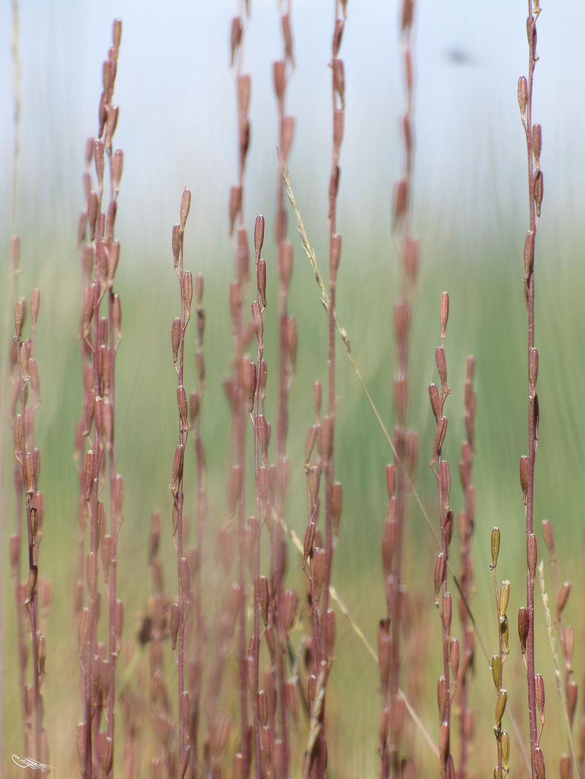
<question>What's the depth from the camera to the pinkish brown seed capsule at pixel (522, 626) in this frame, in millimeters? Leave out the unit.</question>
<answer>131</answer>
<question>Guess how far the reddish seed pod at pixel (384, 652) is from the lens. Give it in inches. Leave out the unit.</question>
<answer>5.1</answer>
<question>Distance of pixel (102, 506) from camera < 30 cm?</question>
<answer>yes</answer>
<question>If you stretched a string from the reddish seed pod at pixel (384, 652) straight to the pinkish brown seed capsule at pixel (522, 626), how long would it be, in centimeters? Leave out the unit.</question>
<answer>2.3</answer>
